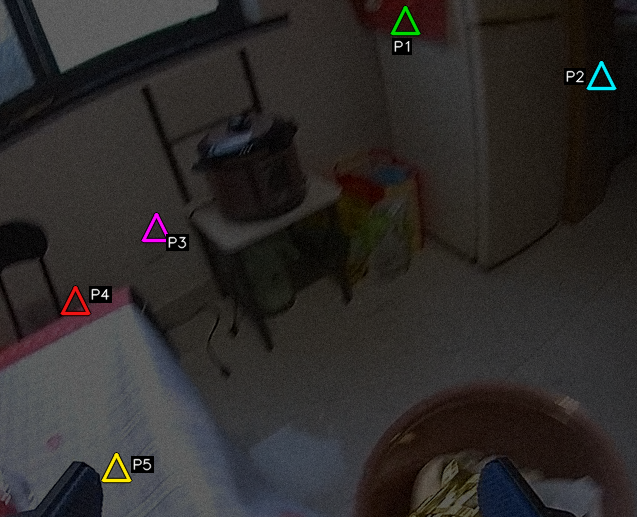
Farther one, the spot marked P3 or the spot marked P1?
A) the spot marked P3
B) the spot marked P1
A
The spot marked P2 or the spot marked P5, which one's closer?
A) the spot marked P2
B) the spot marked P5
B
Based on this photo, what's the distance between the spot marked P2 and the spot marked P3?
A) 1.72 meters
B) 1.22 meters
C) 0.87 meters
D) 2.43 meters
A
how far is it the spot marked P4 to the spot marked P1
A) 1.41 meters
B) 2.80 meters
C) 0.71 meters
A
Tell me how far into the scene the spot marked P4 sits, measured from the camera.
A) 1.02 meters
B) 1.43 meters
B
